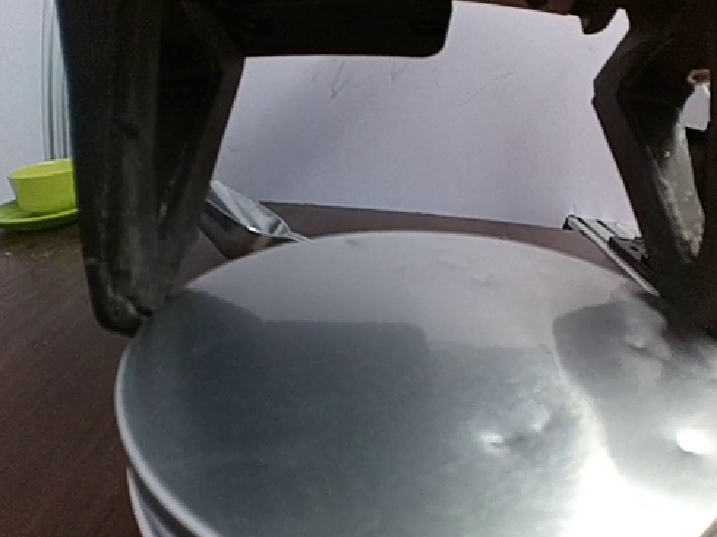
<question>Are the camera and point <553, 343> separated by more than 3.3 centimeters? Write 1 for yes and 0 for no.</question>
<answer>1</answer>
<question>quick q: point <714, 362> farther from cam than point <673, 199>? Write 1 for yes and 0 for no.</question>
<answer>0</answer>
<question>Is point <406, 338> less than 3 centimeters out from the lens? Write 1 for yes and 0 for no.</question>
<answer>0</answer>
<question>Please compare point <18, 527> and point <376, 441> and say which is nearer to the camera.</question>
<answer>point <376, 441></answer>
